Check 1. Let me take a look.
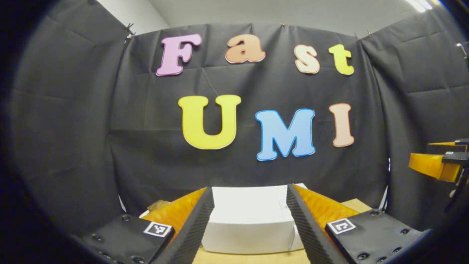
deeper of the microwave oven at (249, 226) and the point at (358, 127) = point at (358, 127)
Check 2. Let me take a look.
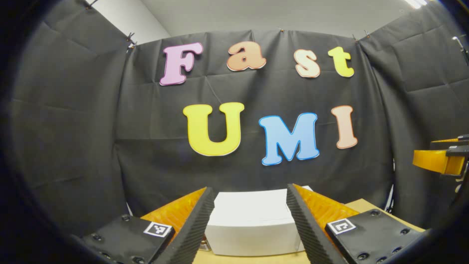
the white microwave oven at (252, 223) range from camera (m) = 0.43
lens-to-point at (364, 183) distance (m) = 0.77
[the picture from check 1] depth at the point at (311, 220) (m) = 0.08
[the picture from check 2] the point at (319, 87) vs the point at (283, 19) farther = point at (283, 19)
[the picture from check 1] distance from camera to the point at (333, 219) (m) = 0.07
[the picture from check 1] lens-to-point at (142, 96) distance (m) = 0.83
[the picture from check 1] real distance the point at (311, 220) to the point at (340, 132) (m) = 0.98
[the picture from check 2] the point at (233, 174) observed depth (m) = 0.86
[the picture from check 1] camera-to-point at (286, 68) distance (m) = 0.88
